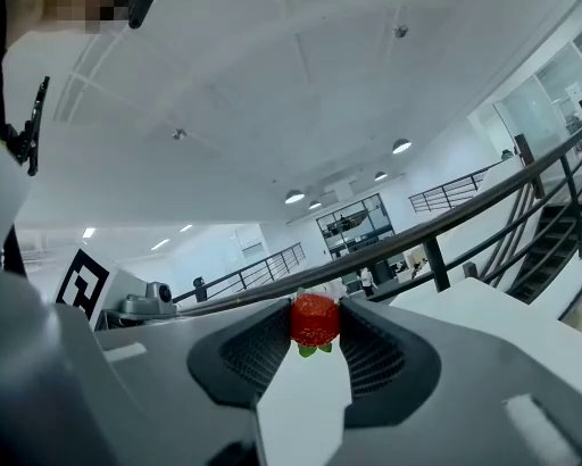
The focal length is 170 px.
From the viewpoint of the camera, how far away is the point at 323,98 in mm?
2814

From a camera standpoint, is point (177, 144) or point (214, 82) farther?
point (177, 144)

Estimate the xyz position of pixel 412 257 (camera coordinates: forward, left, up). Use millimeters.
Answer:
(6885, -5656, -1287)

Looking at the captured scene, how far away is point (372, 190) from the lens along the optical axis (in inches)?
287.47

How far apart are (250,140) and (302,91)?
4.923ft

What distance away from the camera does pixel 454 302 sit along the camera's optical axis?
0.406m

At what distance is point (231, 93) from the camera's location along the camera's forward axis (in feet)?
7.130

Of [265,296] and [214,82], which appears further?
[214,82]

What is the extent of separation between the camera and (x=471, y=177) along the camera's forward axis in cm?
279.2

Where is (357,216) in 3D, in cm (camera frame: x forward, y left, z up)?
(754.2, -308.3, 74.5)

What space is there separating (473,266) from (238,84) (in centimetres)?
432.3

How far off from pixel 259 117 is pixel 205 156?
1.473m

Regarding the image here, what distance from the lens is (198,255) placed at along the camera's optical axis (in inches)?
261.45

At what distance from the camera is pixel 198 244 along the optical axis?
666.4 cm

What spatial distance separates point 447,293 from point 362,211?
7.630 m

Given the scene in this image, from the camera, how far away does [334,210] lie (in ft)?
25.707

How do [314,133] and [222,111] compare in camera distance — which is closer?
[222,111]
